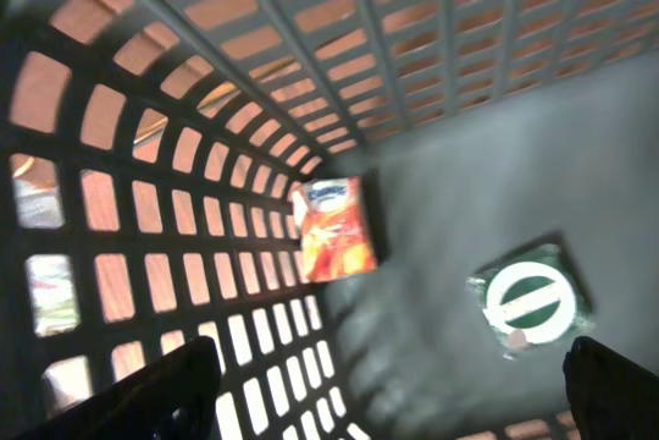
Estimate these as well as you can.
Question: If the image is rotated 180 degrees, which side of the white circle does the red-orange pack end up on: right or left? Return JSON.
Answer: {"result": "right"}

Question: If the white circle were pushed a little toward the right edge of the frame, would it get farther from the centre? Return JSON.
Answer: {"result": "yes"}

